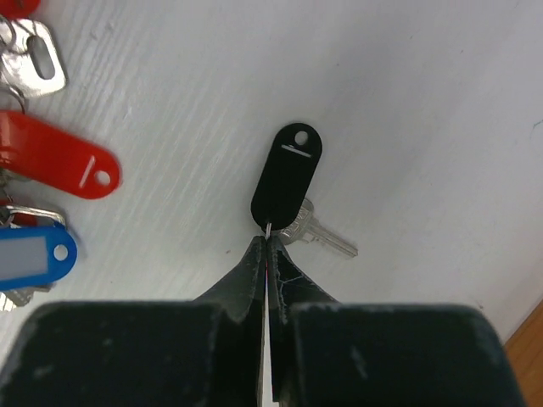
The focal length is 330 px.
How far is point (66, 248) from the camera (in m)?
0.14
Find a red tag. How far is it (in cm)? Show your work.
Location: (46, 154)
Opposite edges: (46, 183), (65, 132)
Apparent span = √((65 - 46)² + (183 - 132)²) = 54 px
Actual span ≈ 2.1 cm
Distance from the camera = focal length · actual span / apparent span = 330 · 2.1 / 54 = 12.8 cm
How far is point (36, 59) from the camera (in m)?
0.12
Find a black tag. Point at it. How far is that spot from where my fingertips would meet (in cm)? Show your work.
Where the fingertips would meet: pixel (267, 242), depth ≈ 14.9 cm
Black tag: pixel (297, 147), depth ≈ 14.3 cm
Forward = object depth - fingertip depth = 14.3 - 14.9 = -0.6 cm
Right of the fingertips ≈ 1.3 cm
Down from the fingertips ≈ -4.1 cm
Distance = √(forward² + right² + down²) = √((-0.6)² + 1.3² + (-4.1)²) = 4.3 cm
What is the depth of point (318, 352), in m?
0.03
